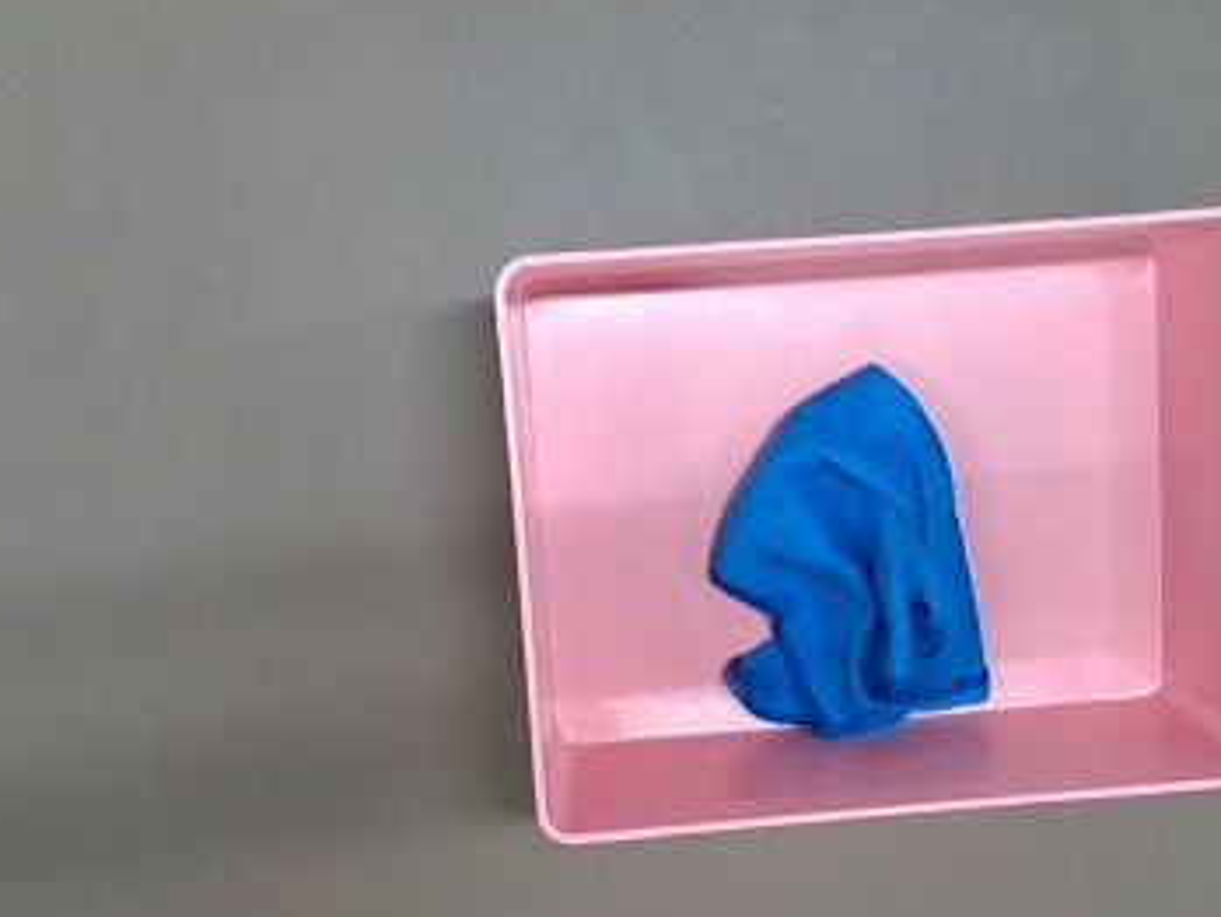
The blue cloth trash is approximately 11.6 centimeters in width.
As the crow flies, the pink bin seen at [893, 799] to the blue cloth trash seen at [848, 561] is 10.9 centimeters.
